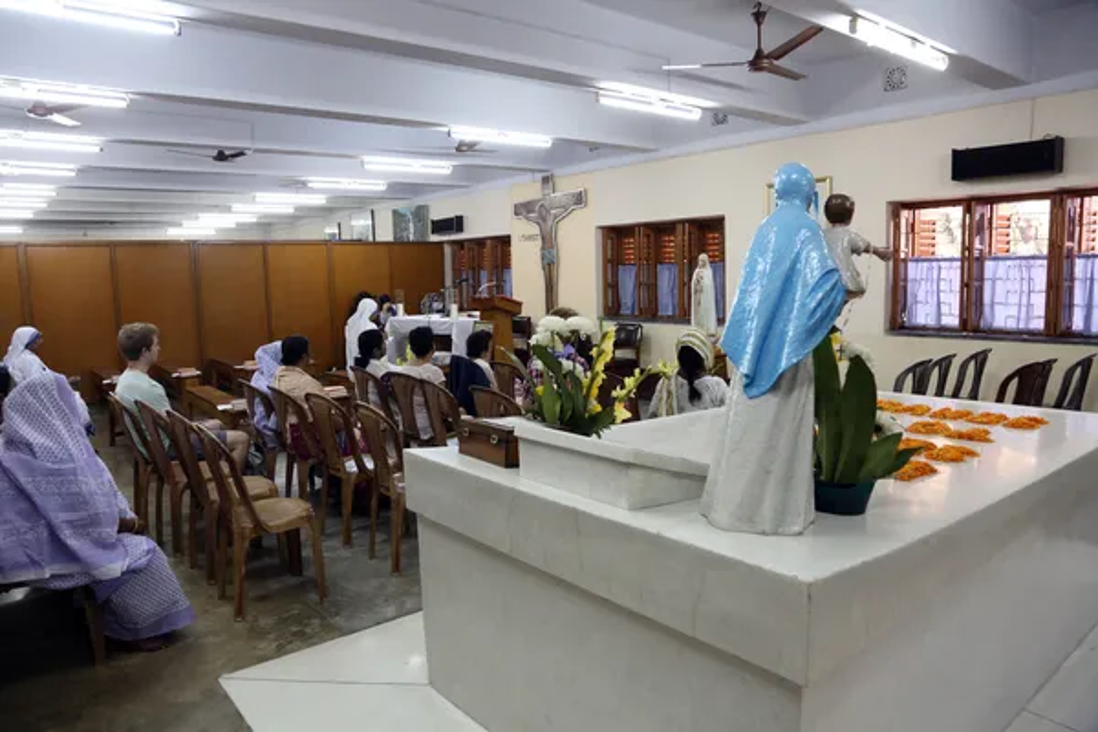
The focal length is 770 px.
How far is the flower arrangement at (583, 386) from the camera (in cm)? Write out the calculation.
Edge pixels: (536, 372), (658, 372)
Real size ~ 32.4 cm
Size in pixels = 658 - 536 = 122 px
Distance = focal length * real size / size in pixels = 770 * 32.4 / 122 = 204.5 cm
